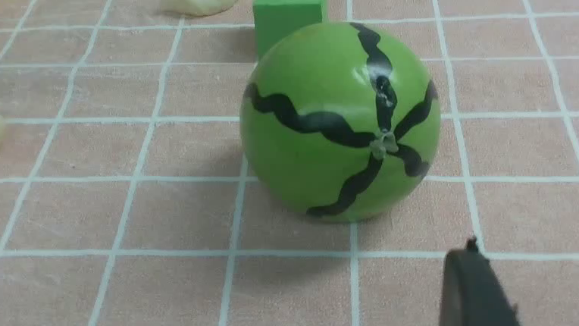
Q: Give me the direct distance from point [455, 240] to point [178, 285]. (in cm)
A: That's roughly 11.2 cm.
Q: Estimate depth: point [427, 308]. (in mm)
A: Looks like 257 mm.
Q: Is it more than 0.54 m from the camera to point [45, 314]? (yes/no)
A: no
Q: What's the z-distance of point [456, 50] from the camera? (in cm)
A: The depth is 36.7 cm.
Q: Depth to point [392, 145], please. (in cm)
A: Roughly 23.7 cm.
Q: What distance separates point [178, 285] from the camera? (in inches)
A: It's about 10.7 in away.
